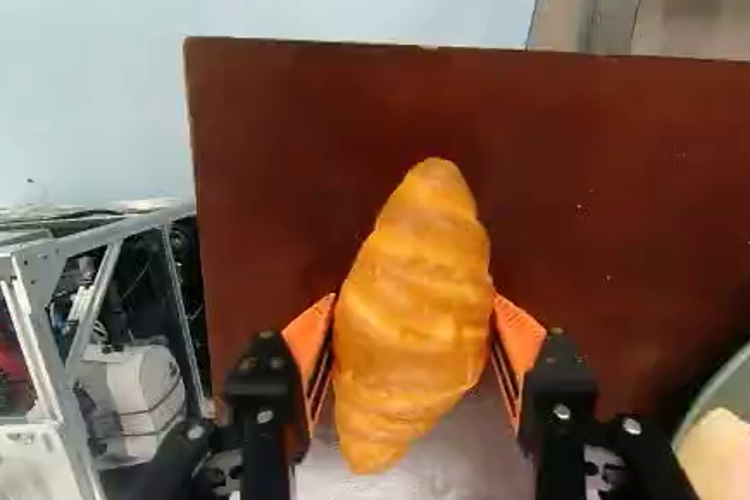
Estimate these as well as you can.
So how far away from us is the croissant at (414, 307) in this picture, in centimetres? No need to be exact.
Approx. 16 cm.

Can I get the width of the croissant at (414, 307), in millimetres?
Approx. 61 mm.

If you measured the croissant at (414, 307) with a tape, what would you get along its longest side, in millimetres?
Approx. 113 mm.

